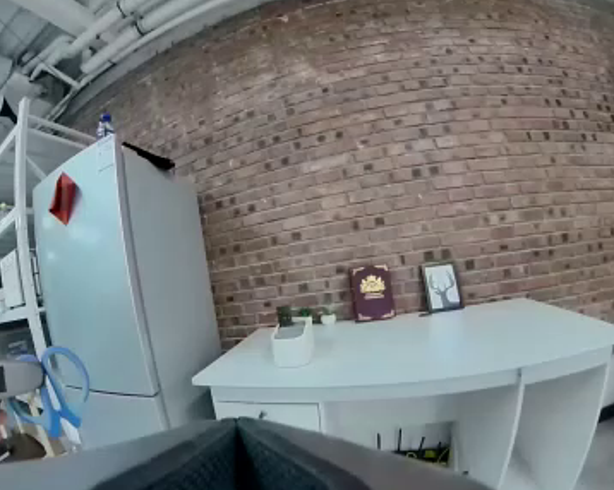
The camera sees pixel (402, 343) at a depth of 0.76 meters.
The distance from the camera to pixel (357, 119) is 1.22 meters.
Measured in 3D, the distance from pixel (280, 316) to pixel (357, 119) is 0.98 meters.
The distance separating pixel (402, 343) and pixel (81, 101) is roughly 2.65 meters.
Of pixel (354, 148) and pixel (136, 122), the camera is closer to pixel (354, 148).
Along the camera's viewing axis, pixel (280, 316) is 0.78 meters out.
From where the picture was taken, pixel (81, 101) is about 1.51 meters away.
